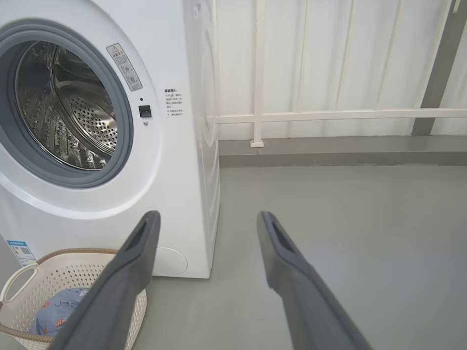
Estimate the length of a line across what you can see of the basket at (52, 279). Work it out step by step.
True size ≈ 22.2 cm
Endpoints: (12, 335), (75, 248)
Apparent size = √((75 − 12)² + (335 − 248)²) = 107 px
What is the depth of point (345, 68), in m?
1.083
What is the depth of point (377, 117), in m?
1.144
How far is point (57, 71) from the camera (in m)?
0.731
